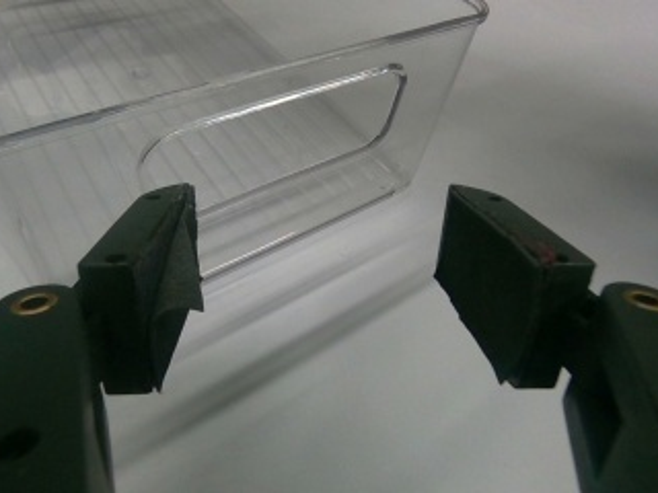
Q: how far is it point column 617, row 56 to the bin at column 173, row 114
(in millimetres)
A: 349 mm
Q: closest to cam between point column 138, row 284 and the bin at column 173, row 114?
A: Point column 138, row 284
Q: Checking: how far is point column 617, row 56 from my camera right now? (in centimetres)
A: 32.9 cm
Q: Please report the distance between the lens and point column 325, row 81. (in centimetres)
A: 12.0 cm
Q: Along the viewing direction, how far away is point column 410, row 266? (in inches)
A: 7.0 in
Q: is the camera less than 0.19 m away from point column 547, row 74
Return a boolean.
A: False
